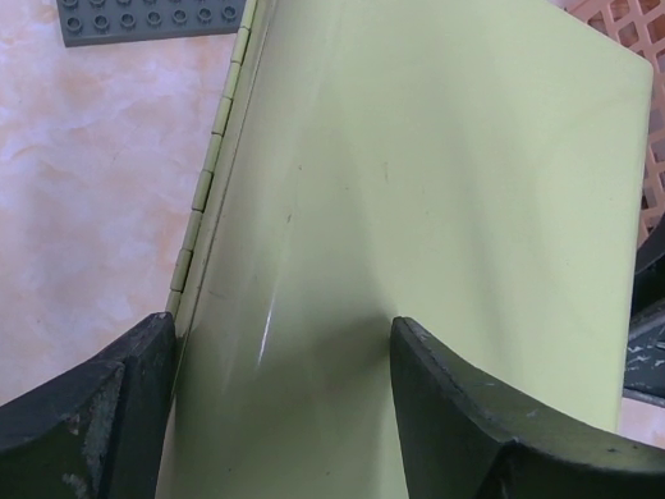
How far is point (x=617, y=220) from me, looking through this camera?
0.20 m
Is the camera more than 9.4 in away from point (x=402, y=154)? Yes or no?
No
